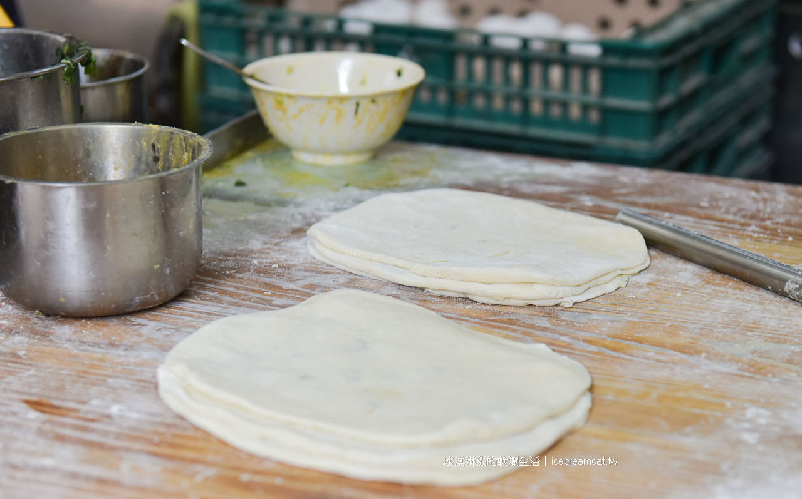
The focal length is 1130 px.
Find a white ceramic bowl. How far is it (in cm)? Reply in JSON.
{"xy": [333, 102], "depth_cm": 95.2}
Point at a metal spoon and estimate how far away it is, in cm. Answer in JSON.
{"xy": [219, 61], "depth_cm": 95.7}
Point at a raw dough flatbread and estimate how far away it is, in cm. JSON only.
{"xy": [372, 389], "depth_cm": 66.9}
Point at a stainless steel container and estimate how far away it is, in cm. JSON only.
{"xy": [114, 88], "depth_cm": 91.4}
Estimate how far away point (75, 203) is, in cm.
69.9
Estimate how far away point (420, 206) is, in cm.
89.1
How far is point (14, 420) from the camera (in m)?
0.655
